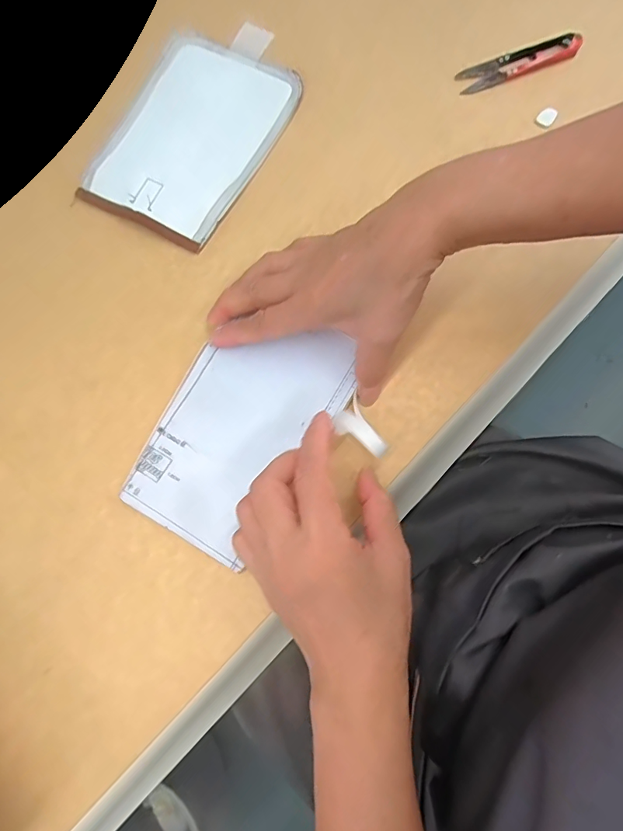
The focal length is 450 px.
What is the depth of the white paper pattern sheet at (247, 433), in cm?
32.3
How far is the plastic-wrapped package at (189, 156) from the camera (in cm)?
38.7
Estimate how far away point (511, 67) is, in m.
0.373
